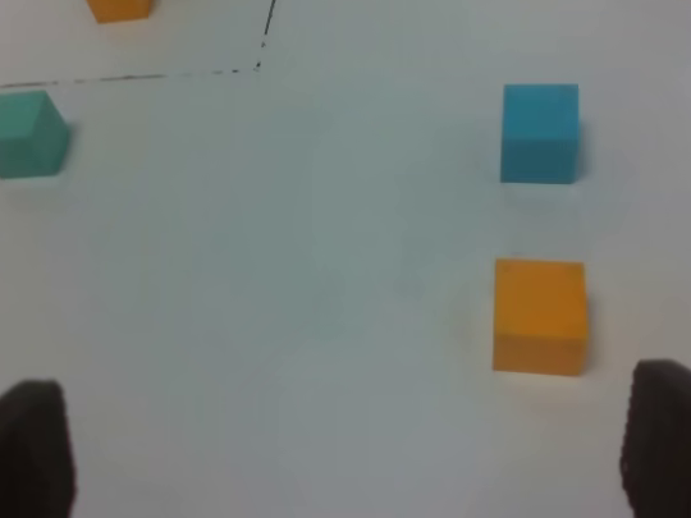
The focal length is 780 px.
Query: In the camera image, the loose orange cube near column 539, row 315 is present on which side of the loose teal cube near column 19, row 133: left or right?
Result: Right
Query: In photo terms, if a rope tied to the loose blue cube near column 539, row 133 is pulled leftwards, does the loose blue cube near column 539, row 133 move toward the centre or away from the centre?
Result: Toward the centre
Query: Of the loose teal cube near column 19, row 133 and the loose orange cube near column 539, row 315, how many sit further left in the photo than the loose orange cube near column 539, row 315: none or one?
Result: One
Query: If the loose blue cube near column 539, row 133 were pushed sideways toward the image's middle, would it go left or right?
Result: Left
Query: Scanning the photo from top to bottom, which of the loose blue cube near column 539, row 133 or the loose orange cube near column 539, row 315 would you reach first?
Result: The loose blue cube
